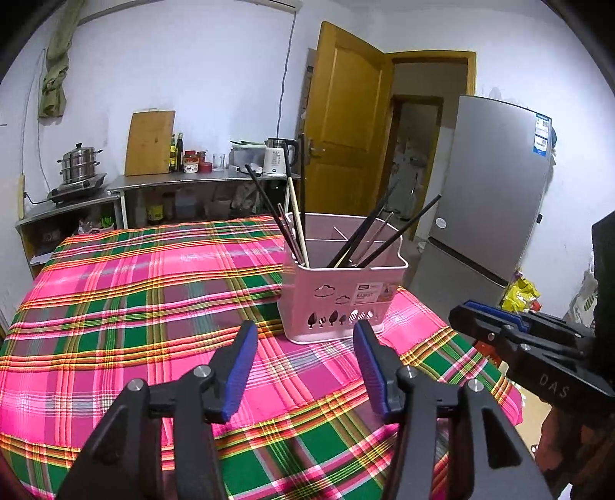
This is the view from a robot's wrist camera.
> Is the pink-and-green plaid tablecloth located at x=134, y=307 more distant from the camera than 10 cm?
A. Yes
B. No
A. Yes
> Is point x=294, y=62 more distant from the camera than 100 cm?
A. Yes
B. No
A. Yes
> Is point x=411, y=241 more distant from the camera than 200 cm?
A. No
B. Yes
B. Yes
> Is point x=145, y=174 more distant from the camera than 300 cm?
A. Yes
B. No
B. No
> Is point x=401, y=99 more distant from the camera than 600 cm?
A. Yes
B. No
B. No
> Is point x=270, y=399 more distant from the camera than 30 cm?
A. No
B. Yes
A. No
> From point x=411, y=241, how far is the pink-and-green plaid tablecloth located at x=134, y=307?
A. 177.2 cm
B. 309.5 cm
B. 309.5 cm
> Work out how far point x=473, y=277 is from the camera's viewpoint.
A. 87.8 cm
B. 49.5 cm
A. 87.8 cm
